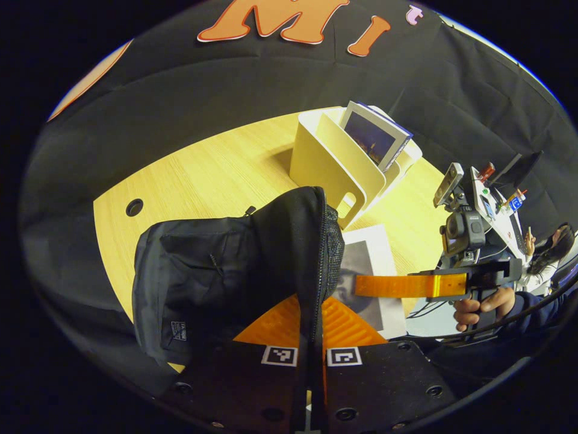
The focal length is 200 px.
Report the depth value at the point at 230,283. 28 centimeters
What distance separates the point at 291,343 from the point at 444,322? 192 centimeters
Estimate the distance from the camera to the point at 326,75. 51 centimeters
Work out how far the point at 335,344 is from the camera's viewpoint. 7 centimeters
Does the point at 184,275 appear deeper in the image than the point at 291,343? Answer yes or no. yes
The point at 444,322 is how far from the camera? 102 centimeters
